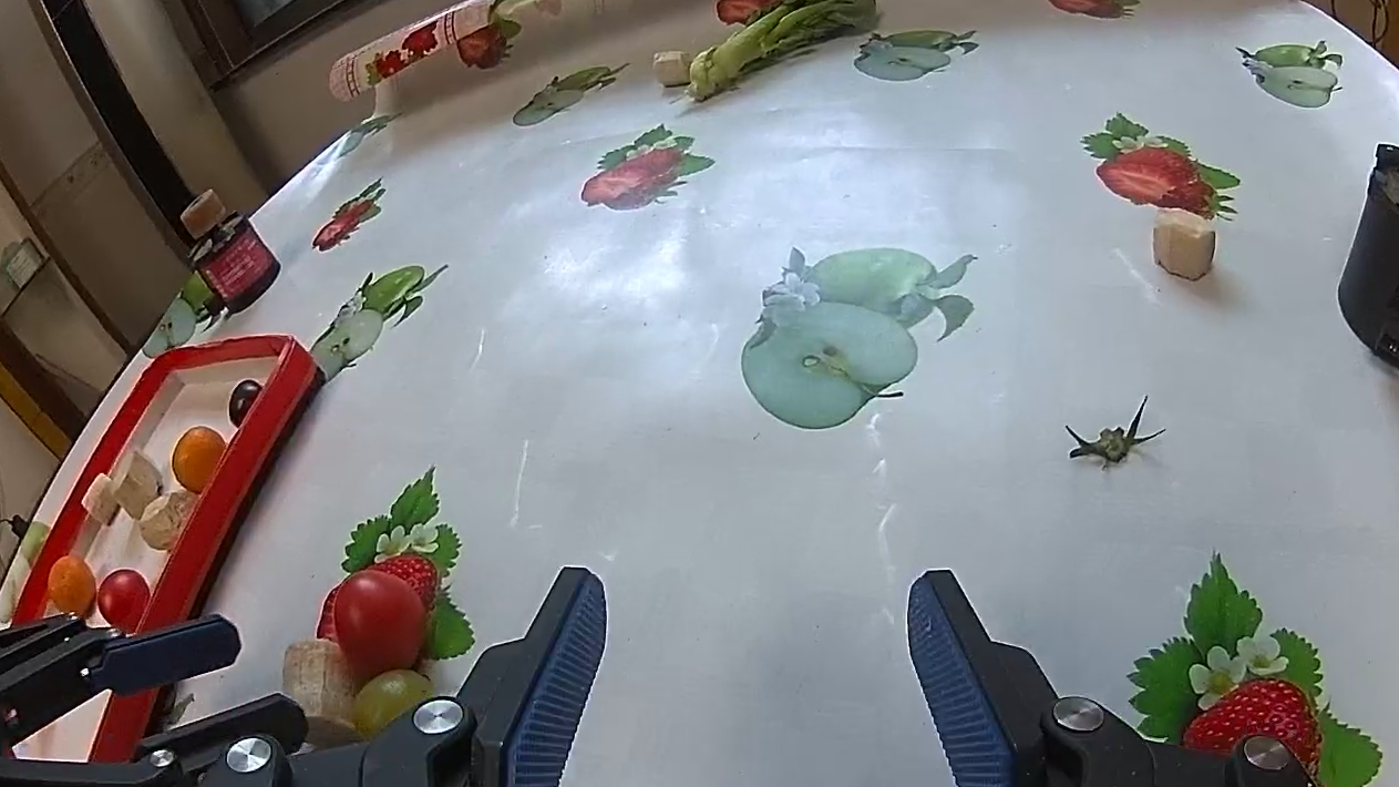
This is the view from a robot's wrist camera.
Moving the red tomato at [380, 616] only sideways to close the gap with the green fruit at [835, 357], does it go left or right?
right
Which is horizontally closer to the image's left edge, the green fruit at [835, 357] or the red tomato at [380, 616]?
the red tomato
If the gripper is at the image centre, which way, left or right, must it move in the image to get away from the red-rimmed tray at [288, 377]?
right
